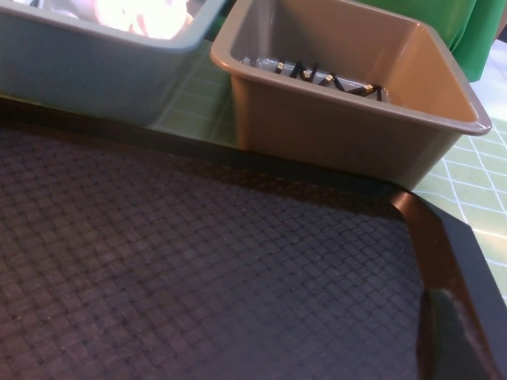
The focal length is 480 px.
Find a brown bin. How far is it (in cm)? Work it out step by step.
Location: (318, 125)
Edge pixels: (211, 54), (490, 121)
Apparent size = √((490 - 211)² + (121 - 54)²) = 287 px
Actual size ≈ 22.4 cm
Depth = focal length × actual size / apparent size = 480 × 22.4 / 287 = 37.5 cm
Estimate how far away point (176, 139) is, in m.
0.396
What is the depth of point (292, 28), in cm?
58.8
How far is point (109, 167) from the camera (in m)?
0.358
